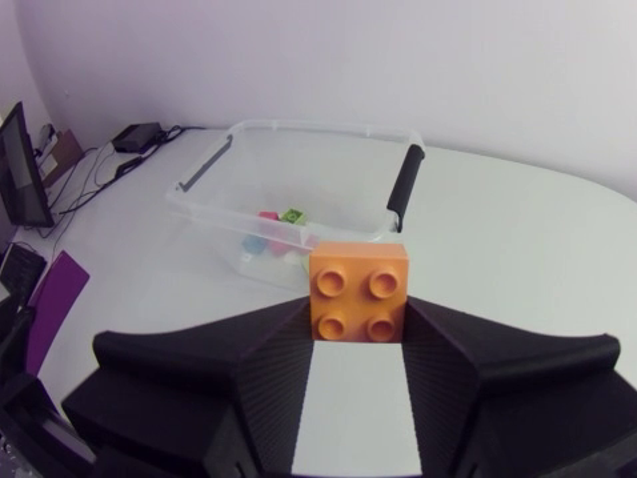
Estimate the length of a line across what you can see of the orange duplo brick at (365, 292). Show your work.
Actual span ≈ 3.1 cm
Endpoints: (310, 291), (407, 293)
Span in pixels = sqrt((407 - 310)^2 + (293 - 291)^2) = 97 px
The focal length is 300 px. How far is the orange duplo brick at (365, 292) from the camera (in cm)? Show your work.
Depth = focal length * actual span / span in pixels = 300 * 3.1 / 97 = 9.6 cm
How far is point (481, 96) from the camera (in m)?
0.512
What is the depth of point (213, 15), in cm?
51.8
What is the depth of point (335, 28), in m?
0.495
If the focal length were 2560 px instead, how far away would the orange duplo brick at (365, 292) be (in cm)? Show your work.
Depth = focal length * actual span / span in pixels = 2560 * 3.1 / 97 = 81.8 cm
